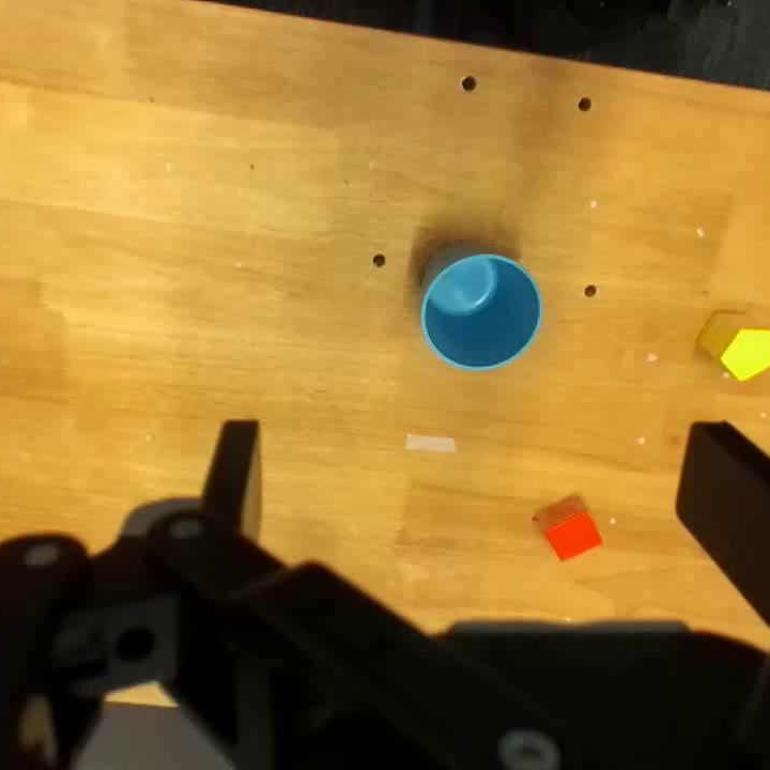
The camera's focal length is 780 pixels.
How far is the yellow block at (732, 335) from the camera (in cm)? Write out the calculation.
True size ≈ 5.3 cm
Edges: (712, 317), (768, 367)
Size in pixels = √((768 - 712)² + (367 - 317)²) = 75 px
Depth = focal length · true size / size in pixels = 780 · 5.3 / 75 = 55.1 cm
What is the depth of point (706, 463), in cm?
15.3
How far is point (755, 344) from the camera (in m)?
0.573
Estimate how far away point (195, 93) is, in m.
0.534
